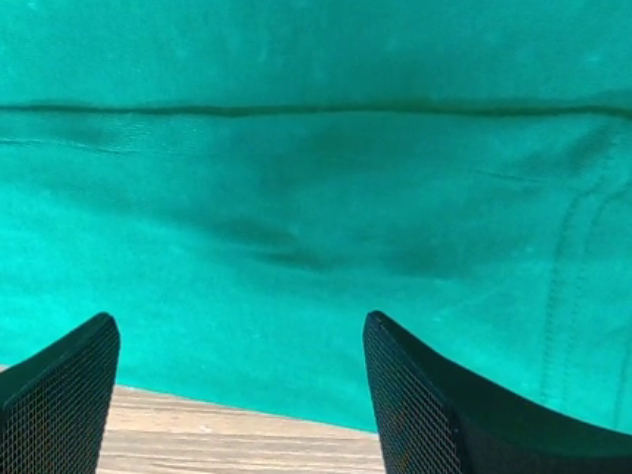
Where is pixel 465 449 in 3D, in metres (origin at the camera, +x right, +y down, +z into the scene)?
(0.020, 0.028, 0.077)

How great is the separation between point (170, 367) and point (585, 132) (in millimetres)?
164

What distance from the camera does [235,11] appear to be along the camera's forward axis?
13.1 cm

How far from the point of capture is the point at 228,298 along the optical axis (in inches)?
7.52

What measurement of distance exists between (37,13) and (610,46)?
13.1 cm

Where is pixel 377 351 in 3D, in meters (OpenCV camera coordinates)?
(0.014, 0.026, 0.134)

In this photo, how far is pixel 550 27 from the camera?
0.123 m

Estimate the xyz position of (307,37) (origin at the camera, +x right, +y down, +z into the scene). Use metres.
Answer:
(-0.002, -0.045, 0.132)

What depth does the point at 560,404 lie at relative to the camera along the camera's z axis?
0.634ft

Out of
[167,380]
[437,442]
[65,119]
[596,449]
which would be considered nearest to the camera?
[596,449]

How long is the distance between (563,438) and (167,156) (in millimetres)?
122

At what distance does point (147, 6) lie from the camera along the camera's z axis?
133mm

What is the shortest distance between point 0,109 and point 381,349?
12.6cm

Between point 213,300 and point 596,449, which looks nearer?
point 596,449

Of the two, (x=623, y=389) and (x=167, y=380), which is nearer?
(x=623, y=389)

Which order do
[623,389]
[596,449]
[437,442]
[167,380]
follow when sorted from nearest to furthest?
[596,449] → [437,442] → [623,389] → [167,380]

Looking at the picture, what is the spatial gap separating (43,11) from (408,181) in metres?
0.101

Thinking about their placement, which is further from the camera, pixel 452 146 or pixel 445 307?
pixel 445 307

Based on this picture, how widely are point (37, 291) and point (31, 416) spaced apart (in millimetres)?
132

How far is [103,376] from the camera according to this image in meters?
0.130

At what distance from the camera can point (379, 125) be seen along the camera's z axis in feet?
0.468

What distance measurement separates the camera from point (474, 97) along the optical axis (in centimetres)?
13.4

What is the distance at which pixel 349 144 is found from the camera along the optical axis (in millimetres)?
147
